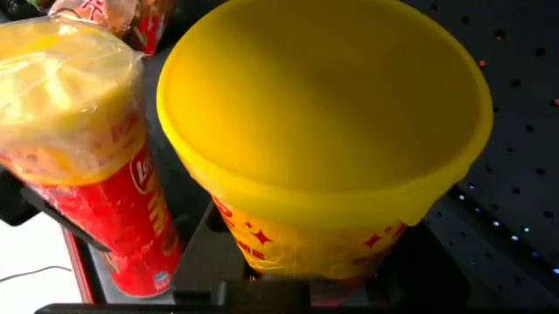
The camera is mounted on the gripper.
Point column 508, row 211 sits 9.4 in from the camera.
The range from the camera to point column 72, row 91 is 4.3 in.
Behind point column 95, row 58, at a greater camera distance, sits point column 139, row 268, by 2.7 in.
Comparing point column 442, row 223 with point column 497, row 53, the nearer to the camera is point column 497, row 53.
